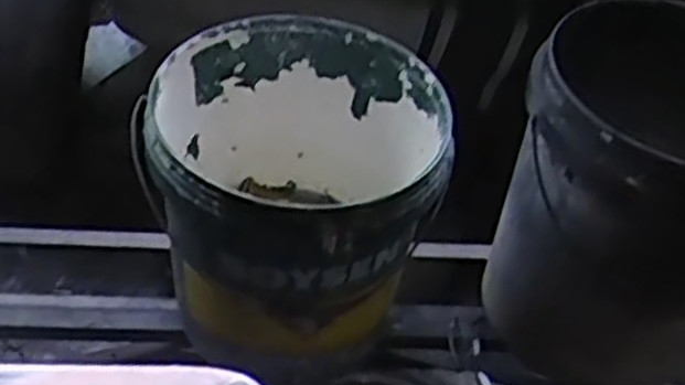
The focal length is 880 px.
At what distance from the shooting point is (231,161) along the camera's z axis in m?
1.060

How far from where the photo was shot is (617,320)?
0.969 metres

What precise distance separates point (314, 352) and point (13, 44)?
0.974 meters

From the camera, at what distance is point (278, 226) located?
777 mm

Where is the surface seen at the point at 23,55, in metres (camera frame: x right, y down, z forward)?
(-0.588, -0.252, 1.601)

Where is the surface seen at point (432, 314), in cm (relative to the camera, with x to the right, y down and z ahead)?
(10.9, 14.8, 106.1)

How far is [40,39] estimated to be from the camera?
1669 millimetres

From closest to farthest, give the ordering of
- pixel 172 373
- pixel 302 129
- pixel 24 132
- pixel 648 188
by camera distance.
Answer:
pixel 172 373, pixel 648 188, pixel 302 129, pixel 24 132

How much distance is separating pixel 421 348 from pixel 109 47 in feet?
4.370

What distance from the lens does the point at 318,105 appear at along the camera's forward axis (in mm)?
1005

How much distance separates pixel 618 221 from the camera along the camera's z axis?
83.0cm

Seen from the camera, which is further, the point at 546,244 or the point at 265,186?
the point at 265,186

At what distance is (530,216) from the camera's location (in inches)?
35.47

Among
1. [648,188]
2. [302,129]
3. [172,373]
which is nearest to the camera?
[172,373]

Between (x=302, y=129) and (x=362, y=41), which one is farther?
(x=302, y=129)

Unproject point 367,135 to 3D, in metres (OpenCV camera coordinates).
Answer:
(0.029, -0.066, 1.010)

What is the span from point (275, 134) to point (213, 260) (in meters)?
0.246

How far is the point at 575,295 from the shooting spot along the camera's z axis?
96.0 cm

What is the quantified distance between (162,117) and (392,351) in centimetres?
39.0

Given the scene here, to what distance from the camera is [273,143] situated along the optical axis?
1.048m

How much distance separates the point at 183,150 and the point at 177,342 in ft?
0.789

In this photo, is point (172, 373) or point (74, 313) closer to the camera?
point (172, 373)

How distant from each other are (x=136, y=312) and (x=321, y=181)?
10.75 inches
